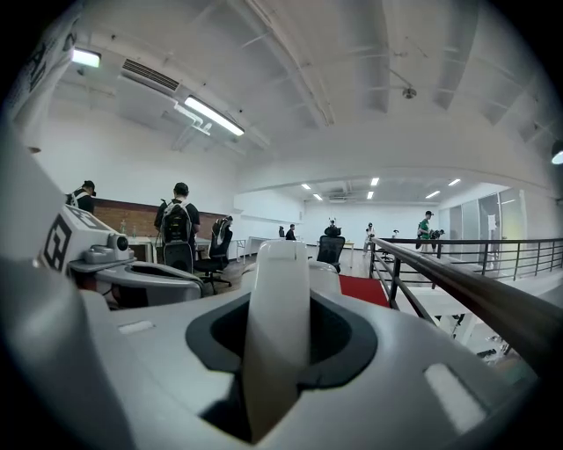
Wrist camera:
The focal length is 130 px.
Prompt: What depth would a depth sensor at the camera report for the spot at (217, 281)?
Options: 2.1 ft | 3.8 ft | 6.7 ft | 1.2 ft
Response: 6.7 ft

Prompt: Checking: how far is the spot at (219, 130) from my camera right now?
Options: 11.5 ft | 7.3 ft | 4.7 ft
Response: 7.3 ft

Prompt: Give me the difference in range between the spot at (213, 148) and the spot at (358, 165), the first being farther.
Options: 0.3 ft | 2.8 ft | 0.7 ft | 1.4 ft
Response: 2.8 ft

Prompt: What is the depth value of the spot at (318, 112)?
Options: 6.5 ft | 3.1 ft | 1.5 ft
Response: 6.5 ft

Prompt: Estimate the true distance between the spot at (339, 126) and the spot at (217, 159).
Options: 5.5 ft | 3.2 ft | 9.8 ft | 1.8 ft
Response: 9.8 ft

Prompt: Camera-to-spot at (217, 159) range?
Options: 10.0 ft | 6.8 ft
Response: 10.0 ft

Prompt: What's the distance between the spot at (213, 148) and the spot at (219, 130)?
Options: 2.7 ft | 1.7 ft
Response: 2.7 ft

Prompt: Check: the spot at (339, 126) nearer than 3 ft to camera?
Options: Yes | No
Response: No

